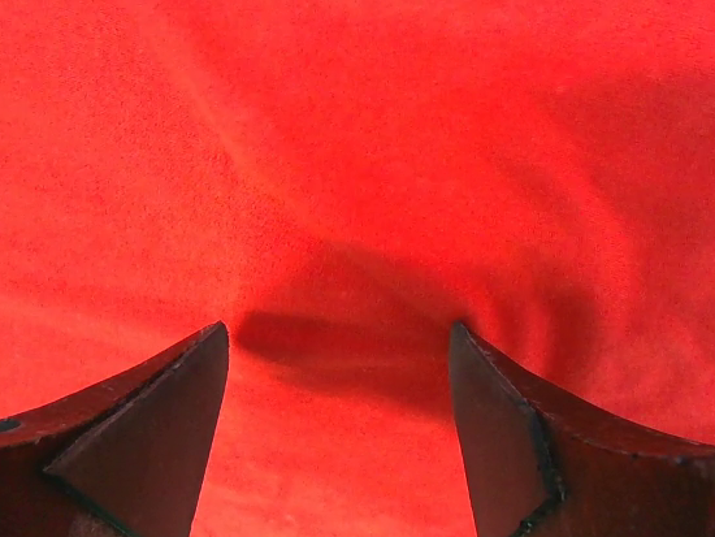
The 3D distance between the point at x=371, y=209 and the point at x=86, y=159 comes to 3.3 inches.
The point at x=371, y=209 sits 5.5 inches from the camera.
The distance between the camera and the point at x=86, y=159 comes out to 5.8 inches.
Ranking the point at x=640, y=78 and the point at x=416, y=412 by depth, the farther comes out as the point at x=416, y=412.
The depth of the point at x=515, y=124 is 5.0 inches.
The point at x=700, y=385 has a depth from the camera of 5.7 inches.
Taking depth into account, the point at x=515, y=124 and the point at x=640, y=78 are 1.1 inches apart.
